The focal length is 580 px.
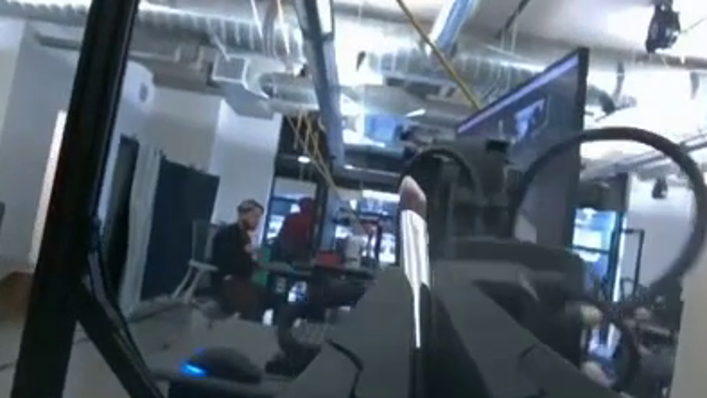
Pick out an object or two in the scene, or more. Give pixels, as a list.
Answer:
- thin brush (415,259)

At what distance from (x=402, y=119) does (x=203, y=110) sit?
5.829 ft

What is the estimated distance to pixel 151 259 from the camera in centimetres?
521.3

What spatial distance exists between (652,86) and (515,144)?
156.63 inches

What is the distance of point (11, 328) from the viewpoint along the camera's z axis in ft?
14.001

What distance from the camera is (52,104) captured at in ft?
15.976

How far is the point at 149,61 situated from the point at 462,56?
2752mm

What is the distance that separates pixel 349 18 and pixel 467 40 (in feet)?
3.188

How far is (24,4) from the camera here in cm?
444.2

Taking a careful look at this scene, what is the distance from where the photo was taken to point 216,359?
3.109 feet

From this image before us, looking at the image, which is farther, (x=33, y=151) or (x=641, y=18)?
(x=33, y=151)

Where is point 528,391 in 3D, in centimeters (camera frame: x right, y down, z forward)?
(1.9, 2.1, 6.3)

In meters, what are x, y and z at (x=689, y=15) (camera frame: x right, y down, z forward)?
(2.267, -1.239, 3.865)

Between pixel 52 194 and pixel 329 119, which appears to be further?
pixel 329 119

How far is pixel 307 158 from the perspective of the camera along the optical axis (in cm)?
488.8

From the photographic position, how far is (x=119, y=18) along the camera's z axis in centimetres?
55.2

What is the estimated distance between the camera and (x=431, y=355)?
8.8cm

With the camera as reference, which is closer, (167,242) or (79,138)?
(79,138)
